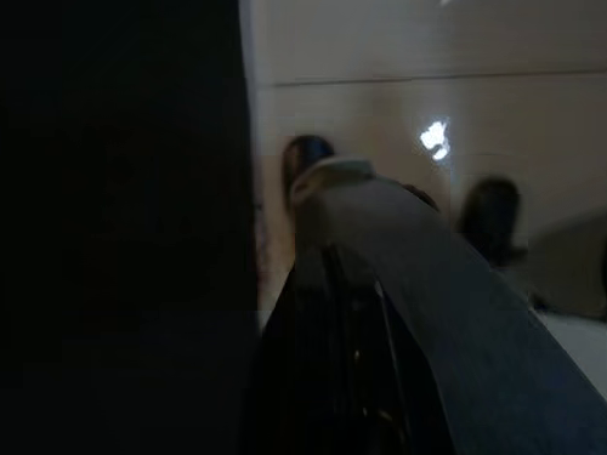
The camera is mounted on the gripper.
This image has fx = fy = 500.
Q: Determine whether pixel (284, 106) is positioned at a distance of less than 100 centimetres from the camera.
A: yes
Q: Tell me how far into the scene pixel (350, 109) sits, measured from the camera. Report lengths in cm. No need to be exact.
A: 60 centimetres
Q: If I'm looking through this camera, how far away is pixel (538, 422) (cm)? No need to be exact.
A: 10 centimetres
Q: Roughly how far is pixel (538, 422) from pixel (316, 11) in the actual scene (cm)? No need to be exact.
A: 55 centimetres
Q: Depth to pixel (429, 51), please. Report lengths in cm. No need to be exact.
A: 59 centimetres
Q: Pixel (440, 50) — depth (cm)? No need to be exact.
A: 59 centimetres
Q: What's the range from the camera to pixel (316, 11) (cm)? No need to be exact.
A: 56 centimetres
